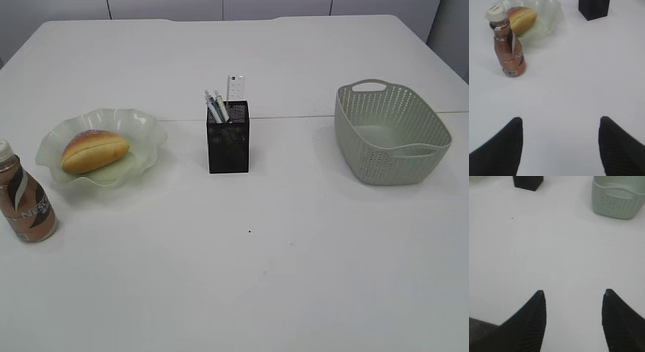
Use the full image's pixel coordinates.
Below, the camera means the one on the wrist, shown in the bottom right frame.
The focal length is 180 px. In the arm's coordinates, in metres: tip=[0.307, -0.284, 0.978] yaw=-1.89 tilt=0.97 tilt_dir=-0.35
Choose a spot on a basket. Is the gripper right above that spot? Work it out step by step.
Basket: pixel (622, 196)
Where the gripper would land: (564, 338)
Gap right in the image: about 0.137 m
Gap up in the image: about 0.319 m
Image right, in the arm's axes = (cos(yaw), sin(yaw)) = (cos(-1.89), sin(-1.89)) = (-0.314, -0.949)
Image up, in the arm's axes = (-sin(yaw), cos(yaw)) = (0.949, -0.314)
Move = gap right * image right + gap up * image up = 0.137 * (-0.314, -0.949) + 0.319 * (0.949, -0.314) = (0.260, -0.230) m
Goal = tip + move = (0.307, -0.284) + (0.260, -0.230) = (0.567, -0.514) m
Length of the move = sqrt(0.260^2 + (-0.230)^2) = 0.347 m
Lined up (within 0.02 m)? 0.347 >= 0.02, so no
